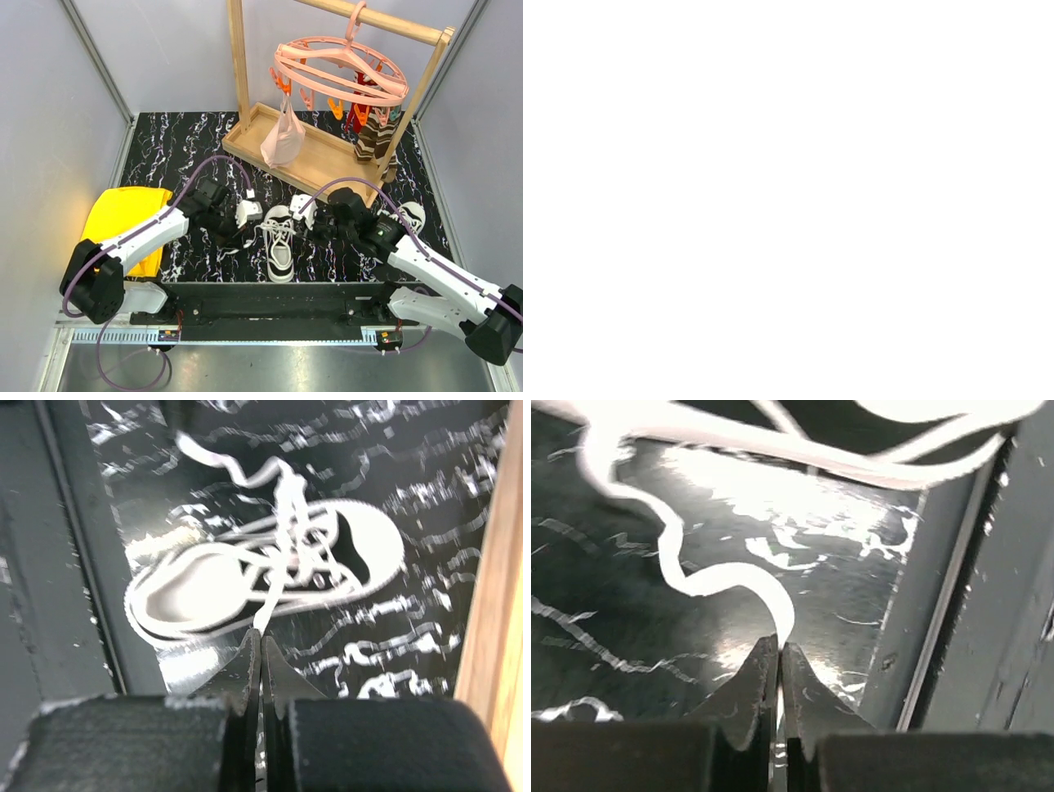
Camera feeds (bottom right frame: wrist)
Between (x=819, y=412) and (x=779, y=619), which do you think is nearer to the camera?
(x=819, y=412)

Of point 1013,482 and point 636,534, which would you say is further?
point 1013,482

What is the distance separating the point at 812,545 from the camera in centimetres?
22.9

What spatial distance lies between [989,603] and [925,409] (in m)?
0.148

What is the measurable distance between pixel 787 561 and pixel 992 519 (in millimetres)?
121

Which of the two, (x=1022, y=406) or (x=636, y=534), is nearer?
(x=1022, y=406)

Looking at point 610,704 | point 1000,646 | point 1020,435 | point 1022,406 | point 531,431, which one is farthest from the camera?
point 1000,646

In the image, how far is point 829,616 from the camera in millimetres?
239

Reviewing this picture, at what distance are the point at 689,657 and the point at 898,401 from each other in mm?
144

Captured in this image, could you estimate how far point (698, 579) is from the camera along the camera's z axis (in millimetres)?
215

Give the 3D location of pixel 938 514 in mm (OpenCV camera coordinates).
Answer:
(81, -45, 255)

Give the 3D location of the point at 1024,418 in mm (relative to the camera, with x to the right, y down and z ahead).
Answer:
(128, -98, 251)

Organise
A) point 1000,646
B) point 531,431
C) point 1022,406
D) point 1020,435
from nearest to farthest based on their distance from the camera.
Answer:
point 1022,406
point 531,431
point 1020,435
point 1000,646

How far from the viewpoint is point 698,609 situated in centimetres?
21.7

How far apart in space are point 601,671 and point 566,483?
0.084 metres

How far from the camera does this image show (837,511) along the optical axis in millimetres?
229

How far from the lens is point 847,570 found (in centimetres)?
23.7

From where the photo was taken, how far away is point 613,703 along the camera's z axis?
8.40 inches

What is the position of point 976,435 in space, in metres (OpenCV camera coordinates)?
(0.072, -0.063, 0.178)

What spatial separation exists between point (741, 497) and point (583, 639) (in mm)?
96

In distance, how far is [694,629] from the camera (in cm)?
21.9

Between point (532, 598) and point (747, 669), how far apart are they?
12.9cm

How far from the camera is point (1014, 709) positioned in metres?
0.283
